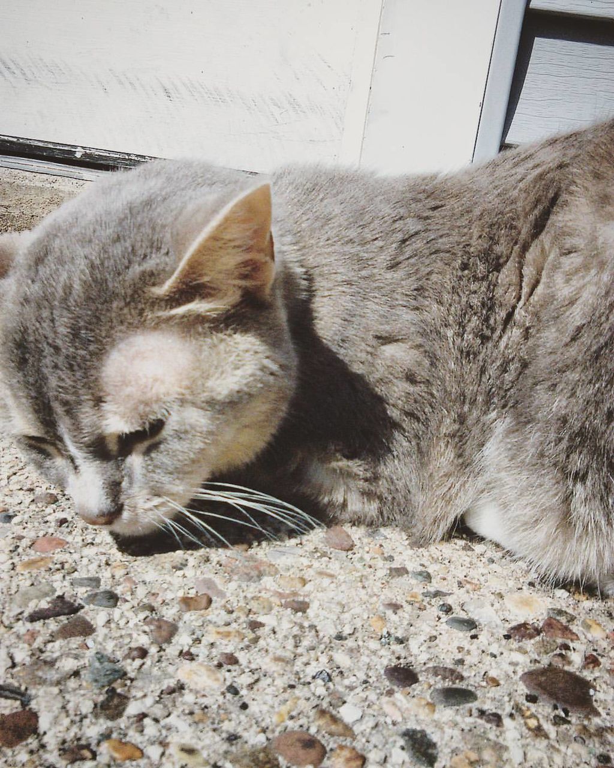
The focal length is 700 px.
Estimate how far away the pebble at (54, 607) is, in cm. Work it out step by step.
Endpoints: (26, 617), (82, 607)
Physical size ≈ 2.0 cm
Apparent size = sqrt((82 - 26)^2 + (617 - 607)^2) = 57 px
Distance from the camera = focal length * physical size / apparent size = 700 * 2.0 / 57 = 24.6 cm
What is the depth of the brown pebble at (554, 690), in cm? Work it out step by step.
Endpoints: (520, 679), (596, 710)
Physical size ≈ 2.8 cm
Apparent size = sqrt((596 - 520)^2 + (710 - 679)^2) = 82 px
Distance from the camera = focal length * physical size / apparent size = 700 * 2.8 / 82 = 23.9 cm
